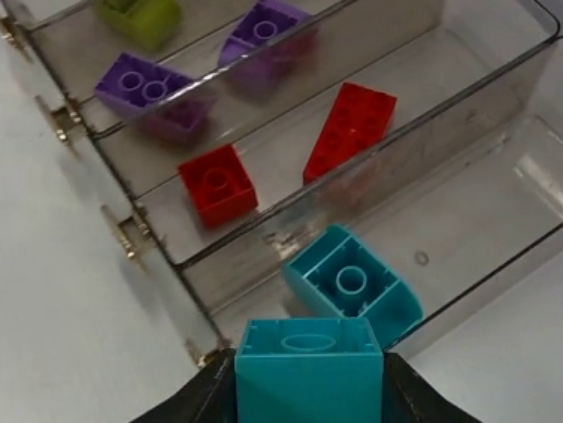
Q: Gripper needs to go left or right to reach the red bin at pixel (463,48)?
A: right
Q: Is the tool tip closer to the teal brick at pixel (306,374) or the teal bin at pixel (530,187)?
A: teal brick
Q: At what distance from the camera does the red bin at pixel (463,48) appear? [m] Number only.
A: 0.357
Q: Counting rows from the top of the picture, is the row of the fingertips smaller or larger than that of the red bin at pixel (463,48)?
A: larger
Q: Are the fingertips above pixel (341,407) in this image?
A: yes
